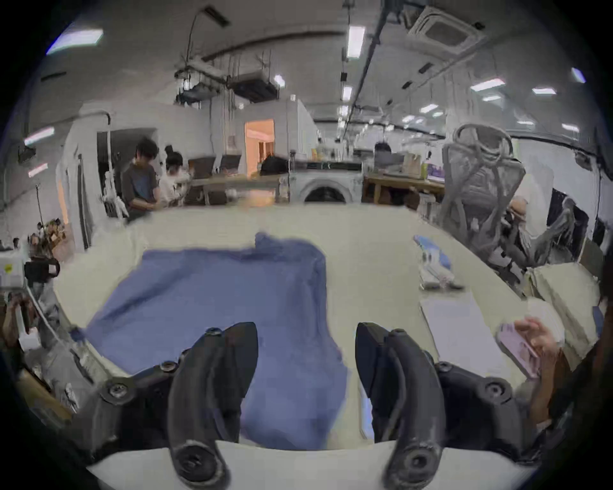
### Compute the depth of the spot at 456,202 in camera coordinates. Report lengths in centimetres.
Around 78.7 centimetres.

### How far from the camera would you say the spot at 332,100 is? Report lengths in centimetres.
Around 575.8 centimetres.

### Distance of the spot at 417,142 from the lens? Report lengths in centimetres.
Around 581.0 centimetres.

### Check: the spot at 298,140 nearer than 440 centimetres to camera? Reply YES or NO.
NO.

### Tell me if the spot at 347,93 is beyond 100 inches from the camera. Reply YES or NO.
YES.

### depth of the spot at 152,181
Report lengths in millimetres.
Around 1346 millimetres.

